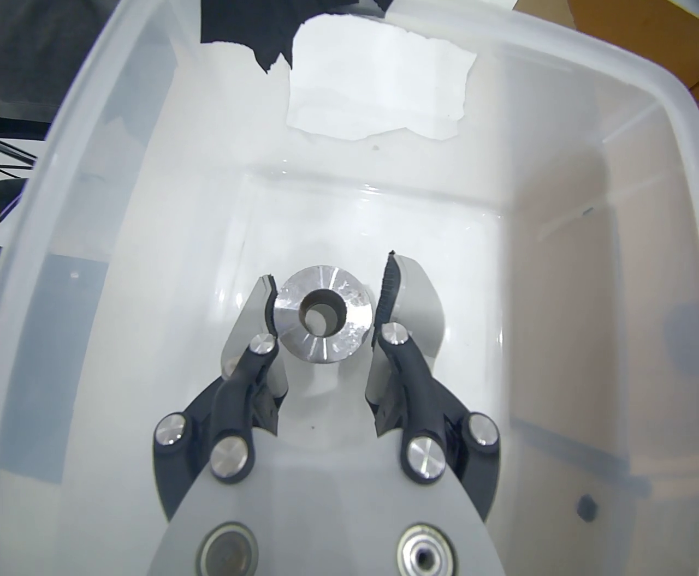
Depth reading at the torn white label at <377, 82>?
10.1 centimeters
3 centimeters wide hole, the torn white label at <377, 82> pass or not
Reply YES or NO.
NO
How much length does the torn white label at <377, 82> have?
6.9 centimeters
